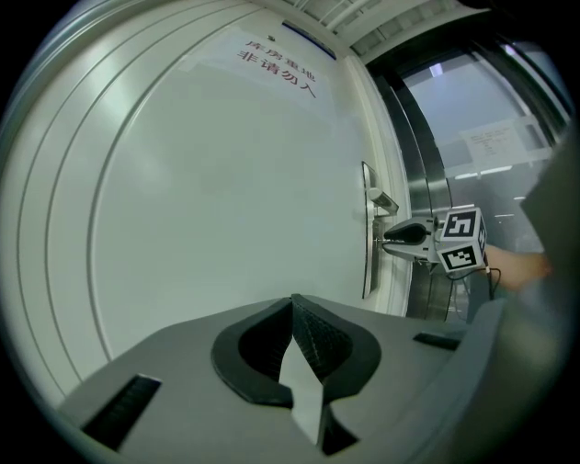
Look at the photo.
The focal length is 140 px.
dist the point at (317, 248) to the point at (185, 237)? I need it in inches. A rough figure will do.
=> 7
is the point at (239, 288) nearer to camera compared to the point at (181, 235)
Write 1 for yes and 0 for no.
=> 0
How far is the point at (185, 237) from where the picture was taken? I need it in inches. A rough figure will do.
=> 5
